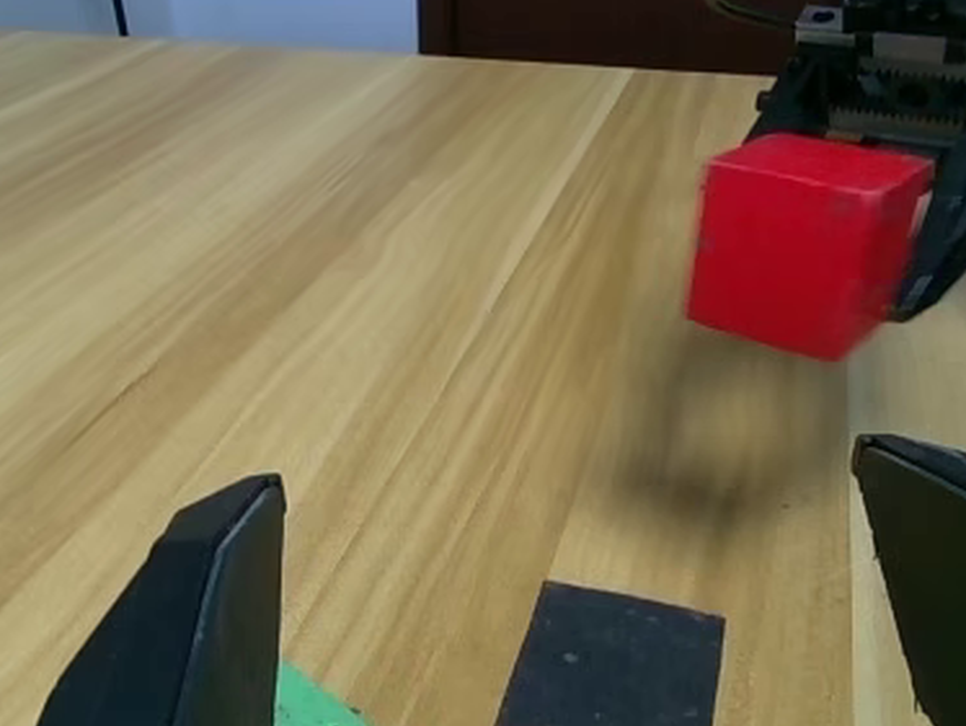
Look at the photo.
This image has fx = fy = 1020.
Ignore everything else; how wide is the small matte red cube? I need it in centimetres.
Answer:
5.1
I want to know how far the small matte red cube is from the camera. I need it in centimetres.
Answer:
22.6
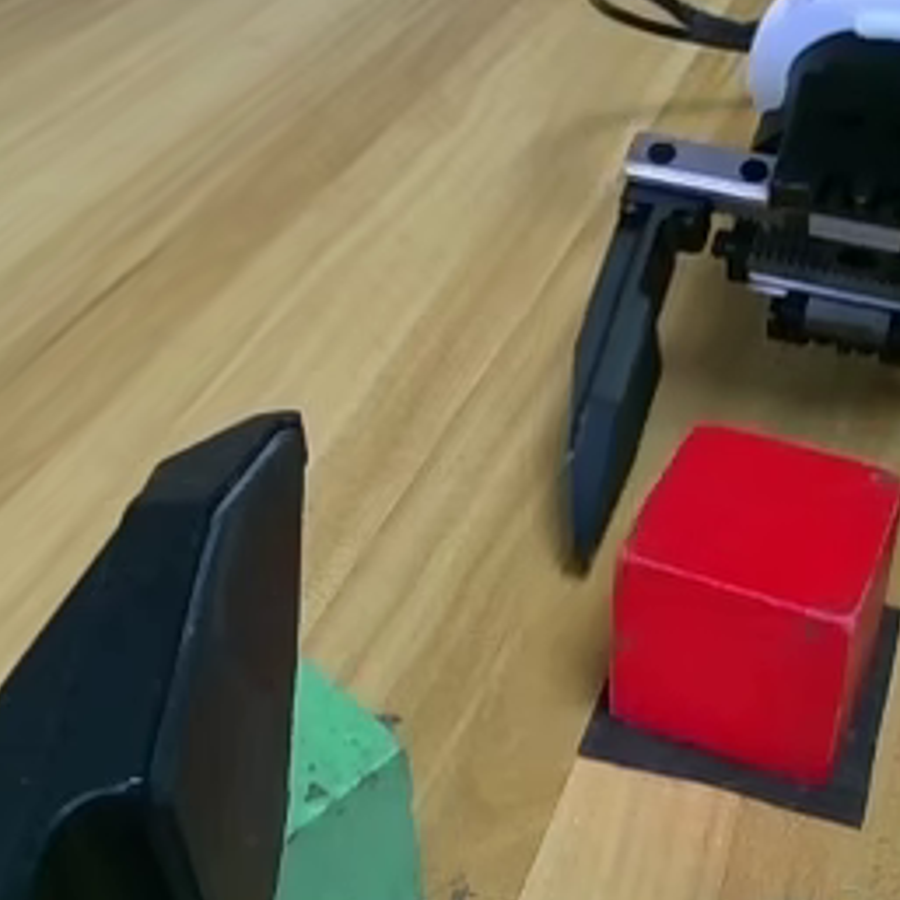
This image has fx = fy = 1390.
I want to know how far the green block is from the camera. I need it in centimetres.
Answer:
19.2
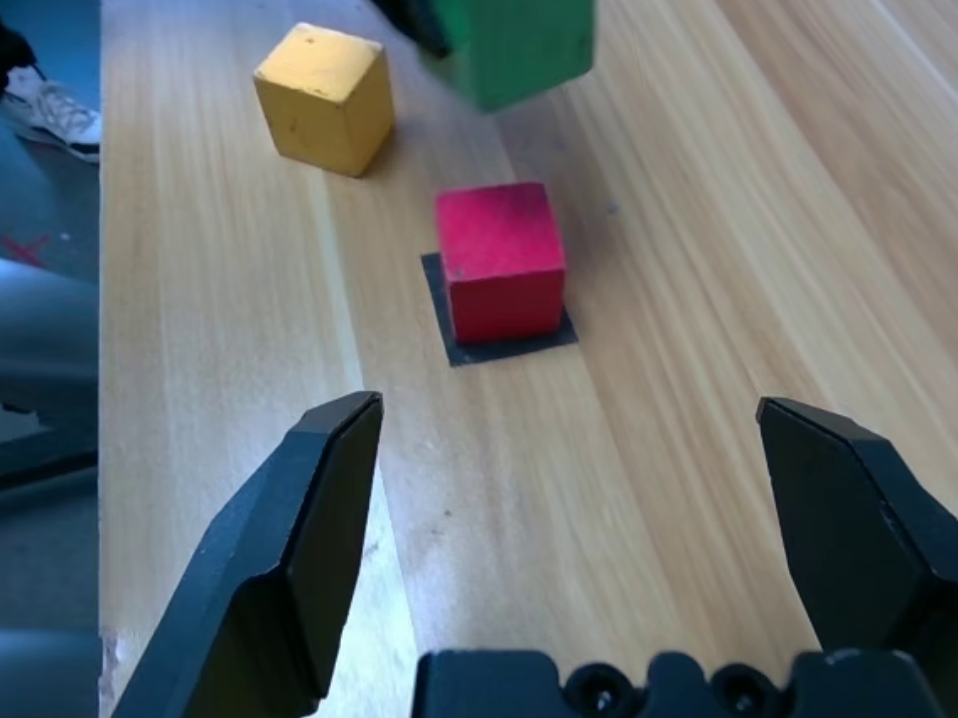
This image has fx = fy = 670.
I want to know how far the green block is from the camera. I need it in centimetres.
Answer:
17.4
